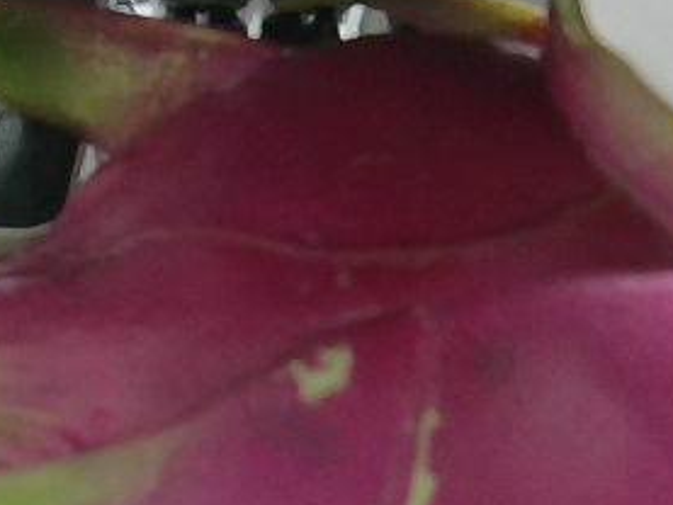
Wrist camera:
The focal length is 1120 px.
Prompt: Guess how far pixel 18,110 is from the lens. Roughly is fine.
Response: 12 cm.

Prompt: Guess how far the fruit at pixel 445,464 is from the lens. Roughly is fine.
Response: 9 cm.

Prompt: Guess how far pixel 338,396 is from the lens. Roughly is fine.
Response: 9 cm.

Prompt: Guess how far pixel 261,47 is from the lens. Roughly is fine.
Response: 11 cm.

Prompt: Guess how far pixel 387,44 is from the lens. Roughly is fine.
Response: 11 cm.

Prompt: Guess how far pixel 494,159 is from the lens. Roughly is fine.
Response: 10 cm.

